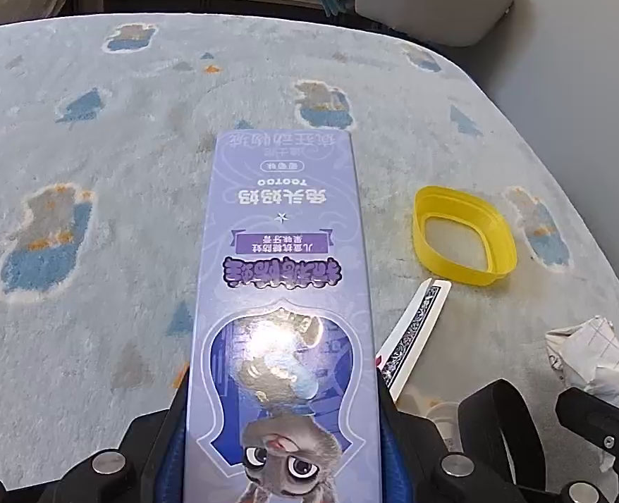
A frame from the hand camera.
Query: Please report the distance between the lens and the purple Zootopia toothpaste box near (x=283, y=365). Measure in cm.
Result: It's about 10 cm away.
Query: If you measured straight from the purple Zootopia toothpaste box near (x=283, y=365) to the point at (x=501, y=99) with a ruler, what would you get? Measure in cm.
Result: Around 100 cm.
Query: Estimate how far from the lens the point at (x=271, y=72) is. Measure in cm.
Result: Maybe 38 cm.
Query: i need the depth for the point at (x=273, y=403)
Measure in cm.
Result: It's 9 cm away.
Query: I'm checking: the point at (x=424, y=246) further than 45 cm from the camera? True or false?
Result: false
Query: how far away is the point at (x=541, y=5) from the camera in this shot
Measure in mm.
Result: It's 719 mm away.
